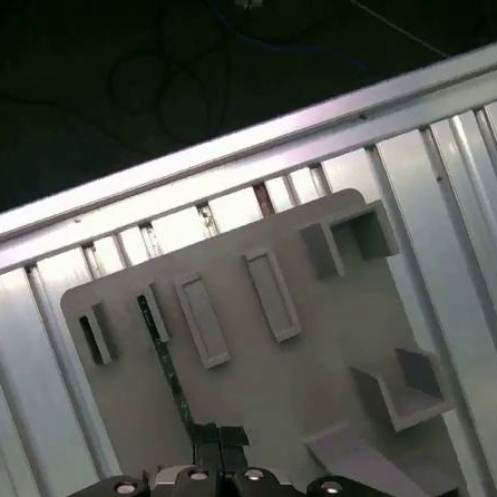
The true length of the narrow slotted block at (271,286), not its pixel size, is 6 cm.
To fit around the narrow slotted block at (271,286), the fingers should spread 2 cm.
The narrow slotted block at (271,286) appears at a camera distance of 27 cm.
